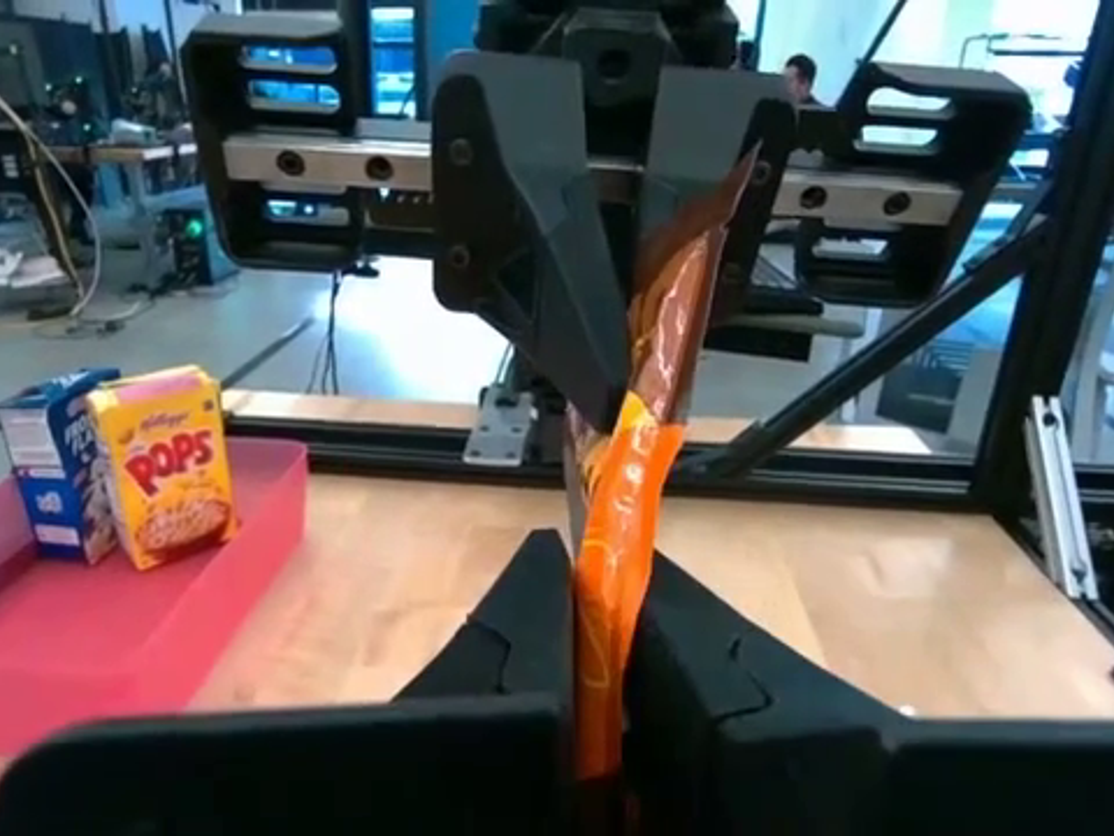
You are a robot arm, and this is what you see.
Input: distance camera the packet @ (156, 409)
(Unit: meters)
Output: Approx. 0.496 meters.
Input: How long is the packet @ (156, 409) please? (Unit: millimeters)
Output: Approx. 130 millimeters.
